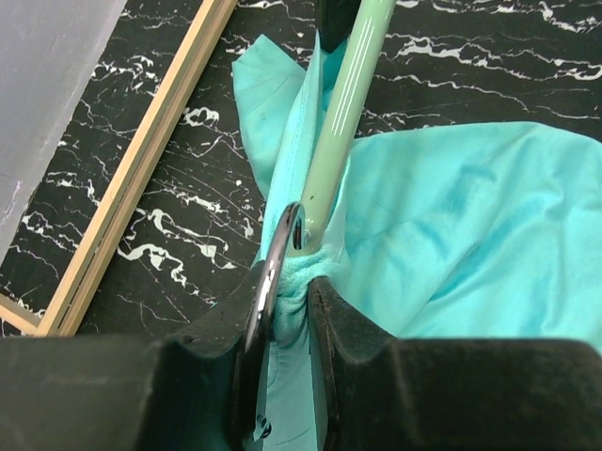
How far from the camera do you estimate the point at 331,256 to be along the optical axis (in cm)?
14.4

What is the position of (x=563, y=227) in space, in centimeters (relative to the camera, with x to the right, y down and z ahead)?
(23.5, 0.0, 31.8)

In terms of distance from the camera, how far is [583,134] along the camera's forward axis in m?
0.339

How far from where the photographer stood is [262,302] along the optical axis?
0.103 m

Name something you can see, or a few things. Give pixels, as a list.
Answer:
- hanger [343,113]

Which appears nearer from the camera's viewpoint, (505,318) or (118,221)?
(505,318)

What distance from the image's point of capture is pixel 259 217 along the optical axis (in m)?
0.389

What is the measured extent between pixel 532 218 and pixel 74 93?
0.544 m

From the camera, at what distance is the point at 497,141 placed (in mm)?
337

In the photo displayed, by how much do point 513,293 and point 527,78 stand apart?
0.214 meters

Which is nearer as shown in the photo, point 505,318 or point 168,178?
point 505,318

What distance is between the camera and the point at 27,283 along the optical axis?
0.434 meters

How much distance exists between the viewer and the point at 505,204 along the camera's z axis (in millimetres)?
323

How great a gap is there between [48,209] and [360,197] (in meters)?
0.378

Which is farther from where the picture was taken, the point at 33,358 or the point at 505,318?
the point at 505,318

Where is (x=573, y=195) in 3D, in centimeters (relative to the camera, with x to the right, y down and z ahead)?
(24.1, -2.8, 31.5)

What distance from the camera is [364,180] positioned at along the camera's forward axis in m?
0.353

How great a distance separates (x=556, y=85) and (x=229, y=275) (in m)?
0.374
